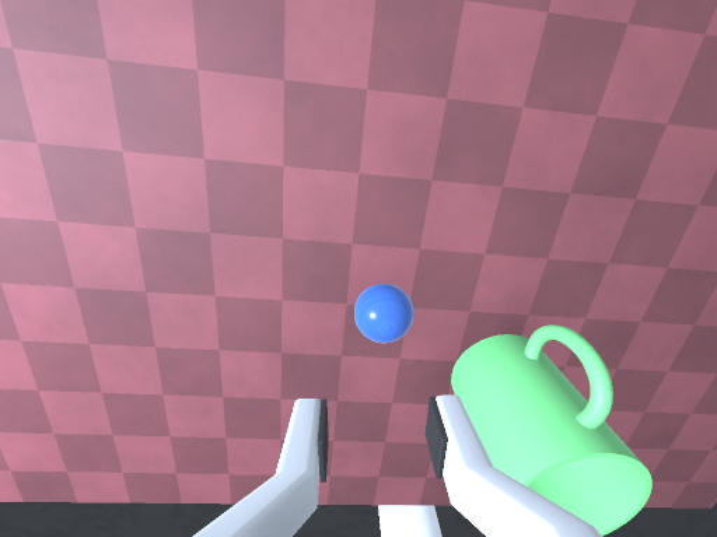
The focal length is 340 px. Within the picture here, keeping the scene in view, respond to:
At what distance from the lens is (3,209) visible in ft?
0.681

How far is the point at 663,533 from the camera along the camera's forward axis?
4.823 ft

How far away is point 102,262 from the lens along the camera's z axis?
0.736 feet

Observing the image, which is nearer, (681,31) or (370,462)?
(681,31)

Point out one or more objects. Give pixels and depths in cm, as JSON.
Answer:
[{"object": "mug", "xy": [552, 425], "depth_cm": 18.7}, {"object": "ball", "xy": [384, 313], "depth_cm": 20.8}]

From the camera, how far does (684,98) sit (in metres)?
0.203

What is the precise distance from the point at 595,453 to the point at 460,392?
98 millimetres

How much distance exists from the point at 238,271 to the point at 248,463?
0.627 feet

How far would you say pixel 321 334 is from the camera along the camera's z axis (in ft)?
0.840

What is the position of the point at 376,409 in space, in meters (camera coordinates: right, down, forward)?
(0.015, 0.120, 0.289)

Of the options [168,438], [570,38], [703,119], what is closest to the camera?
[570,38]

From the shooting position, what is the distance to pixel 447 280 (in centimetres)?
24.3

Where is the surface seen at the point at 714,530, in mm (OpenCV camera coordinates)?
(1564, 1152, 1482)

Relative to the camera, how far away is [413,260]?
236 mm

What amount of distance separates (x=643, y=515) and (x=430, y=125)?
6.574 ft

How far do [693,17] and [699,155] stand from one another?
0.264 feet

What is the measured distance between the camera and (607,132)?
208 mm

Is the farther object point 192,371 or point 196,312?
point 192,371
